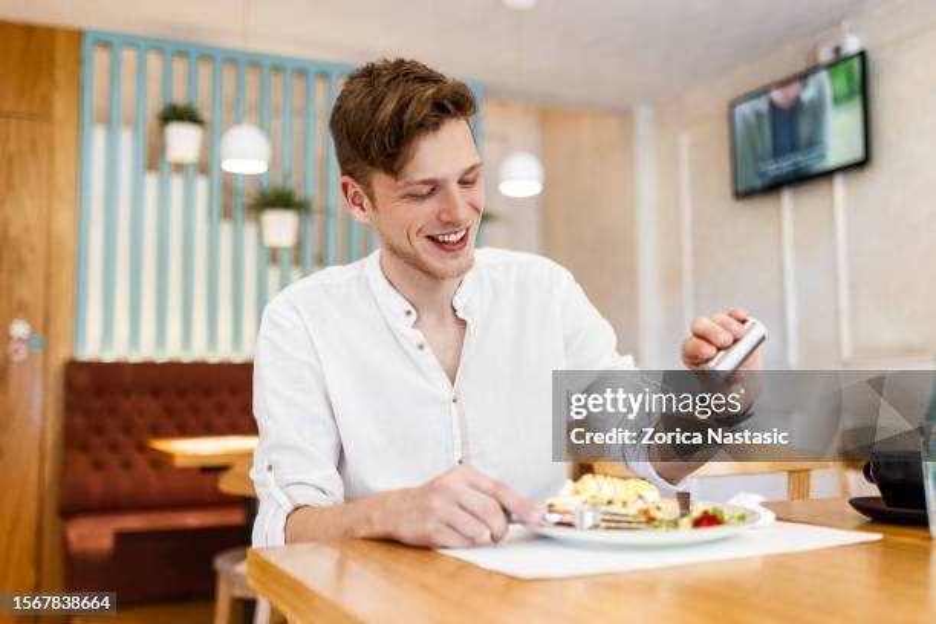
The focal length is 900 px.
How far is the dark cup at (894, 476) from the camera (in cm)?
114.9
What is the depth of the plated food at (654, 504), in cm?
98.7
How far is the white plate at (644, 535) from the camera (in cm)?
90.0
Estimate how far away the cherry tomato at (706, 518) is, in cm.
98.5
